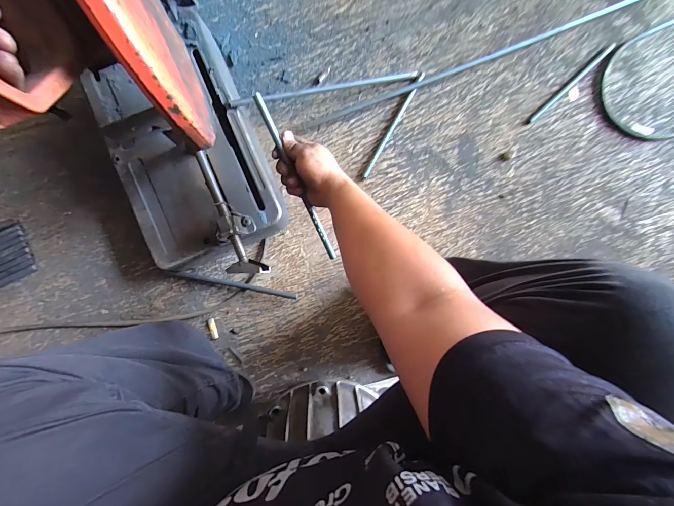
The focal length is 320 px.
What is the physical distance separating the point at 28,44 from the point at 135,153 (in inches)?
12.26

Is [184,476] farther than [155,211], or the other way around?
[155,211]

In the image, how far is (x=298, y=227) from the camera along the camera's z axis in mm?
658

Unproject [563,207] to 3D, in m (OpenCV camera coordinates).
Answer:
(0.481, -0.097, 0.672)

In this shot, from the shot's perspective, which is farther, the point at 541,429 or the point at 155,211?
the point at 155,211

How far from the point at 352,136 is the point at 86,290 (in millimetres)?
628

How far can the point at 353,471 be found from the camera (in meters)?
0.214

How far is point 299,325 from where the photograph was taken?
0.652 meters

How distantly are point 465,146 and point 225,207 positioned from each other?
506 millimetres

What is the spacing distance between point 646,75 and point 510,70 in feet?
1.000

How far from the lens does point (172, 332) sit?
0.547 metres

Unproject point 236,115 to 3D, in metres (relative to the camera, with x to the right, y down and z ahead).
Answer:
(-0.189, -0.258, 0.594)

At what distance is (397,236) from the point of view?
0.341 m

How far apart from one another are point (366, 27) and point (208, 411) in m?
0.800

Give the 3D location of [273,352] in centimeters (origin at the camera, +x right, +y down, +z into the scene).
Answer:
(-13.0, 20.5, 65.1)

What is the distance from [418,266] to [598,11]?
82.0 cm

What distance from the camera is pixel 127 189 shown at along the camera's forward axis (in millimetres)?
585

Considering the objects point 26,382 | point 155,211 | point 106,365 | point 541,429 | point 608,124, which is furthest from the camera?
point 608,124

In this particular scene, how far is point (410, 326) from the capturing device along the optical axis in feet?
0.887

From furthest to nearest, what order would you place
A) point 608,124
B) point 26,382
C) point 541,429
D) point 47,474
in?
point 608,124
point 26,382
point 47,474
point 541,429

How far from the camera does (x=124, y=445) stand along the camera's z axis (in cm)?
28.6

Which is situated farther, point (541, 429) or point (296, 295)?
point (296, 295)

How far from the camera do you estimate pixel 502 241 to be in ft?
2.195
